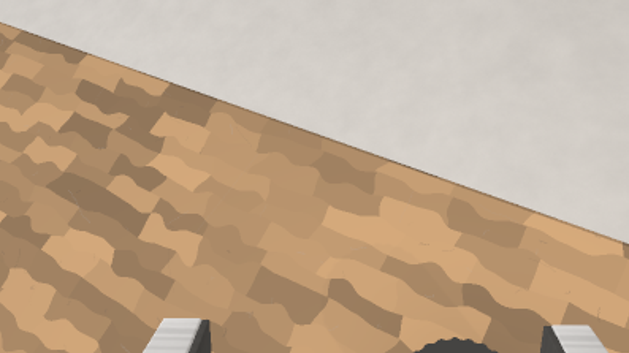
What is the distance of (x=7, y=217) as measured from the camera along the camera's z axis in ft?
1.078

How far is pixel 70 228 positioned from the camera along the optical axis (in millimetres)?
311

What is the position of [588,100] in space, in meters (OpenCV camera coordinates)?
(0.417, -0.116, 0.932)

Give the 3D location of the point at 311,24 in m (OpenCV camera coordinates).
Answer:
(-0.005, -0.289, 1.193)

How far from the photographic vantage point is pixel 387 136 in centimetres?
101.8

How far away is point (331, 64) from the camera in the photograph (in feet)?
3.706

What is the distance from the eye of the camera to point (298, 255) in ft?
0.866

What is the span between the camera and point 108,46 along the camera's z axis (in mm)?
1349

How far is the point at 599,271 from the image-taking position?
0.725 ft

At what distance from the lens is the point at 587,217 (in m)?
0.849

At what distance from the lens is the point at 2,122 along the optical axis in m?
0.365

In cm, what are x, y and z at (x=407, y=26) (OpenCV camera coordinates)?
(16.8, -26.9, 111.5)
